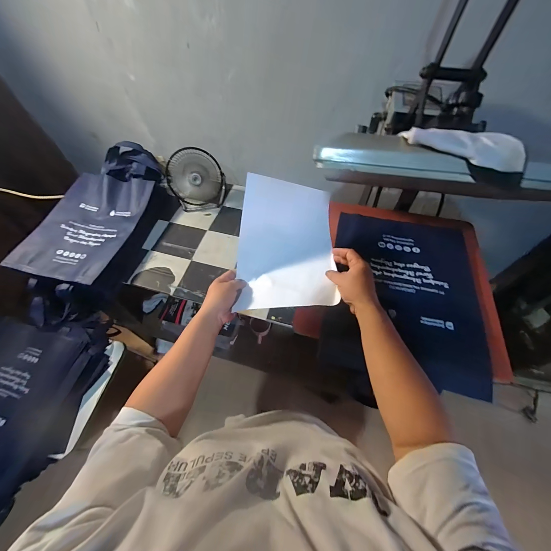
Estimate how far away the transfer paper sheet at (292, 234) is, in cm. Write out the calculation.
Edge pixels: (254, 173), (254, 310)
Actual span ≈ 27.0 cm
Span in the image = 310 - 173 = 137 px
Focal length ≈ 240 px
Distance from the camera = focal length × actual span / span in the image = 240 × 27.0 / 137 = 47.3 cm
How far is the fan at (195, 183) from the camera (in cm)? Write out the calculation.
Edge pixels: (192, 146), (192, 212)
Actual span ≈ 21.8 cm
Span in the image = 212 - 146 = 66 px
Distance from the camera = focal length × actual span / span in the image = 240 × 21.8 / 66 = 79.3 cm
